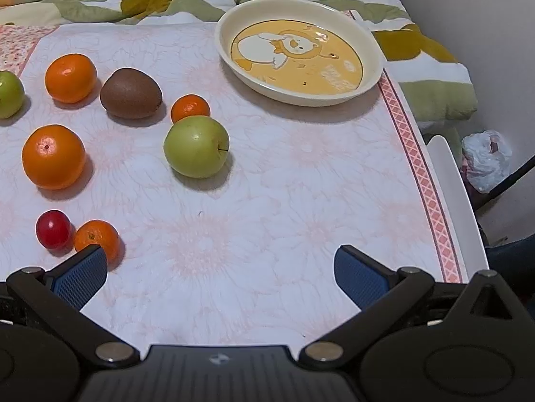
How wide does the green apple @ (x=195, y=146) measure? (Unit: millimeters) 55 millimeters.
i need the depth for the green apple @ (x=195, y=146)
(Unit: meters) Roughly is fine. 0.29 meters.
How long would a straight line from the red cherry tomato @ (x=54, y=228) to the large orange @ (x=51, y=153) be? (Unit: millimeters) 64 millimeters.
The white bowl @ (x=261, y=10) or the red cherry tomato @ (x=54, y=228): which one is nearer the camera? The red cherry tomato.
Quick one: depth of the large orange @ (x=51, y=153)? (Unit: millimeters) 279 millimeters.
